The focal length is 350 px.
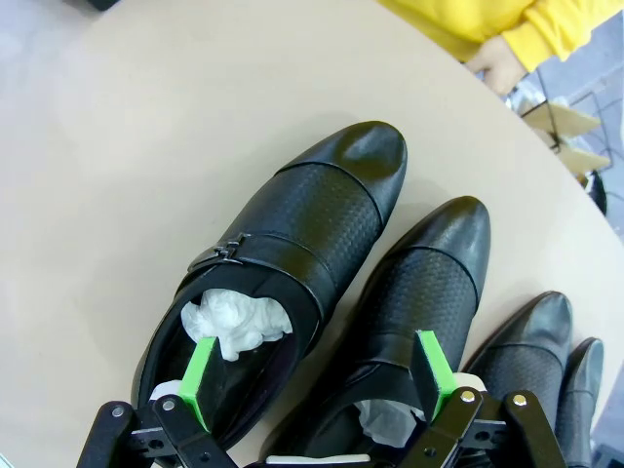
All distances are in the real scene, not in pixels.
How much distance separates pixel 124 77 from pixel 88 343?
8.94 inches

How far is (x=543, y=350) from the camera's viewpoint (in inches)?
9.51

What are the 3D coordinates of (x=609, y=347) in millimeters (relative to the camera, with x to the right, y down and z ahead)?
(357, 128, 302)

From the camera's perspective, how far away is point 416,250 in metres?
0.237

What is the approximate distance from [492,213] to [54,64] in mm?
448

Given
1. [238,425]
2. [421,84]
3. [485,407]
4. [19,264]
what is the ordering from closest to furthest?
[485,407] < [238,425] < [19,264] < [421,84]

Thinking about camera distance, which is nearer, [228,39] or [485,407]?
[485,407]

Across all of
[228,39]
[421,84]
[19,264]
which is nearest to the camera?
[19,264]

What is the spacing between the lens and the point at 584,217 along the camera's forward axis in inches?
12.43

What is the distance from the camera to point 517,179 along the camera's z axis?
304 mm

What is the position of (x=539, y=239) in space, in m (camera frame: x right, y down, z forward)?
(0.224, -0.002, 0.300)

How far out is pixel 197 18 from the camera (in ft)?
0.918

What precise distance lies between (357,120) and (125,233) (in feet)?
0.684

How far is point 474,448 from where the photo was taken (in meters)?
0.082

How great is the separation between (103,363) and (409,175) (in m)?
0.289

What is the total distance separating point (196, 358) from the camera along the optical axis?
114 mm

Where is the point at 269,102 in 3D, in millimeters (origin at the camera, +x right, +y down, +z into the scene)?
(-35, -115, 277)

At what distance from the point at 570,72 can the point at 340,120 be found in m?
1.876

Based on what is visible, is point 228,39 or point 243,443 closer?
point 243,443

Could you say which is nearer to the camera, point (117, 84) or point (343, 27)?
point (117, 84)

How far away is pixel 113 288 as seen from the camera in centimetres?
23.7

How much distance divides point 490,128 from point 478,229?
130 mm

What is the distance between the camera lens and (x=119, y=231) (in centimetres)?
24.4
